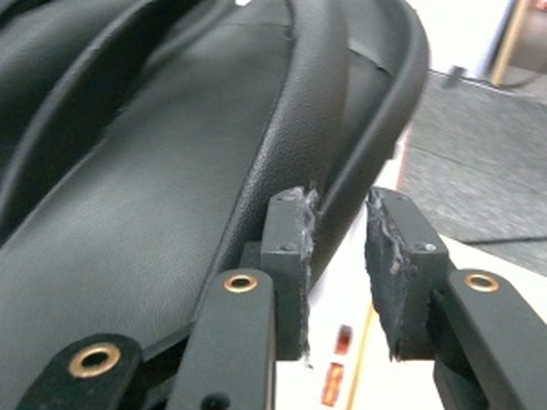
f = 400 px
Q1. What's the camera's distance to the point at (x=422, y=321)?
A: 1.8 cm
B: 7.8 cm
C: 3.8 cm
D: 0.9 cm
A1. B

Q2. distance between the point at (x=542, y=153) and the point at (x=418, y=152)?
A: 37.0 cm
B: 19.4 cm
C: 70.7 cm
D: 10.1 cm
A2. A

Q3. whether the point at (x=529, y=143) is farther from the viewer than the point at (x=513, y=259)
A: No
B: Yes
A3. B

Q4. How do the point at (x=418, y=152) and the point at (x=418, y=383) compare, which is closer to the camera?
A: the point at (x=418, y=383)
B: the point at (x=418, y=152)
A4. A

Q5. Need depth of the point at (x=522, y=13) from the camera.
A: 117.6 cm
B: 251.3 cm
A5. A

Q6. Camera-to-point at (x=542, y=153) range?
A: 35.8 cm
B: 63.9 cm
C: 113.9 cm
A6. C

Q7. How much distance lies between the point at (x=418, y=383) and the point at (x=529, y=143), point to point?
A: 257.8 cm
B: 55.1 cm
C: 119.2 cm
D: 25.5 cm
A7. C

